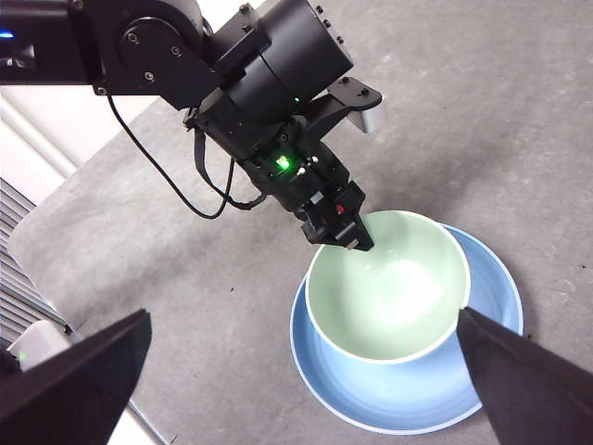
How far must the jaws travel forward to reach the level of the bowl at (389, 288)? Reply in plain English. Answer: Around 0.232 metres to go.
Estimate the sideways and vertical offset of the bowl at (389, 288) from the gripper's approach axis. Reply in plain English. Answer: Move the gripper 0.078 metres to the right and 0.125 metres down.
